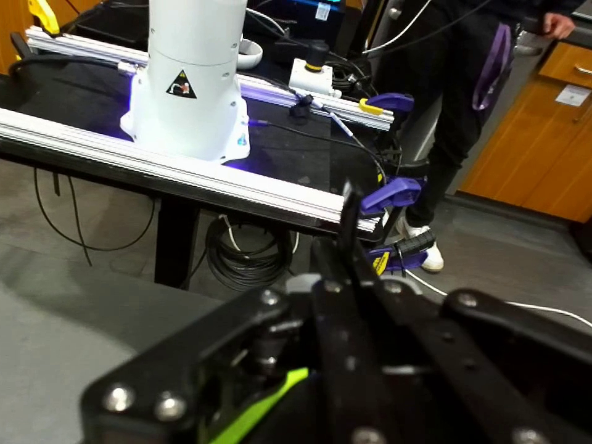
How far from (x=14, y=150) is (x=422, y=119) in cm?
154.6

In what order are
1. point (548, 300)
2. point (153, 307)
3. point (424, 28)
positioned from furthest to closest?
point (548, 300)
point (424, 28)
point (153, 307)

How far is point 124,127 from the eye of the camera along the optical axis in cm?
61.8

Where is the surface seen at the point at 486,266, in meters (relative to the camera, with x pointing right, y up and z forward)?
(0.851, -0.201, 2.112)

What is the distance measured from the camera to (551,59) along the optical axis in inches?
72.66

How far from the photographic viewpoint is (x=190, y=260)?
33.07 inches

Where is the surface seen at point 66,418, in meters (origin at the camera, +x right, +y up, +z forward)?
(-0.039, -0.034, 0.075)

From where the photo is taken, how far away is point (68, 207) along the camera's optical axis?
1560mm

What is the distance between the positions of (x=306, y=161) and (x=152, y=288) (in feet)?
1.236

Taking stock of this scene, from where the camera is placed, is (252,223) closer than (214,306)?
No

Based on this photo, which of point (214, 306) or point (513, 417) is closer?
point (513, 417)

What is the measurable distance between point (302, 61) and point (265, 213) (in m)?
0.378

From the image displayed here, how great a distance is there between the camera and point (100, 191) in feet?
5.383

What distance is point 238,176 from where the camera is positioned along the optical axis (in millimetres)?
580

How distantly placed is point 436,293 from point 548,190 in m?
0.873

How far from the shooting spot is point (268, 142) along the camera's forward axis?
27.08 inches

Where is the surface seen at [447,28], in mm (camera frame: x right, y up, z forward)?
(448, 578, 1393)

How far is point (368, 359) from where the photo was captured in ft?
0.302

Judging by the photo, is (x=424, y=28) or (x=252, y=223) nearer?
(x=252, y=223)

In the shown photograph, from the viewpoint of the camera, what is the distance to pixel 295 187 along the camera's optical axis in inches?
23.12

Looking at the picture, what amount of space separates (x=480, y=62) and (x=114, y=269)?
1360 millimetres

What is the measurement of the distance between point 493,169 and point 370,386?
2358mm

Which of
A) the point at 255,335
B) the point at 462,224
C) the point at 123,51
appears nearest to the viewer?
the point at 255,335
